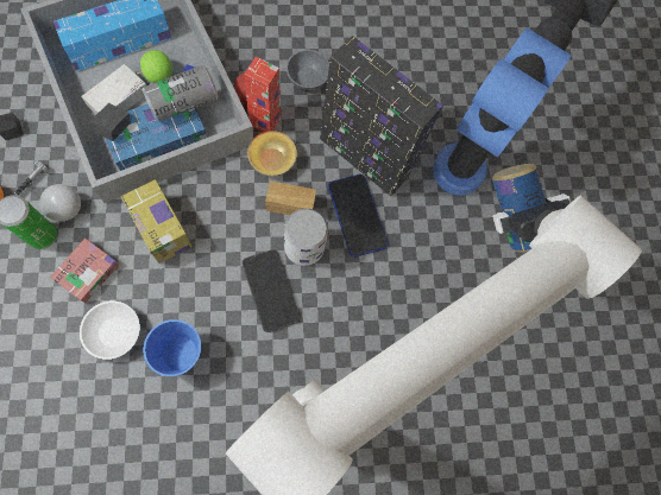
**how far between the box at (85, 271) and pixel (359, 347)
[mm] A rough figure will do. Answer in JSON.**
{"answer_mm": 497}

**Given 500 millimetres, is the box at (85, 271) nearer the camera than that? Answer in JSON.**
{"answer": false}

**Checking: how far is the block at (289, 198) from my camera right now? [mm] A rough figure will do. Answer in JSON.**
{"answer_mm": 1088}

**If you measured from the camera, how much farther would pixel (520, 347) be than pixel (616, 256)? [mm] A rough figure will do. Answer in JSON.**
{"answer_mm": 457}

**How far off is the block at (289, 198) from pixel (266, 116)? [mm] A rough figure will do. Answer in JSON.**
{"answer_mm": 162}

**I'd like to know the distance between pixel (171, 31) and pixel (616, 256). [mm] A rough figure will do. Answer in JSON.**
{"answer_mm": 973}

**Depth to pixel (266, 116), please. [mm] A rough figure will do. Answer in JSON.**
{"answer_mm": 1113}

**what is distance of pixel (171, 31) to the camera
[mm] A rough figure will do. Answer in JSON.**
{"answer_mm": 1228}

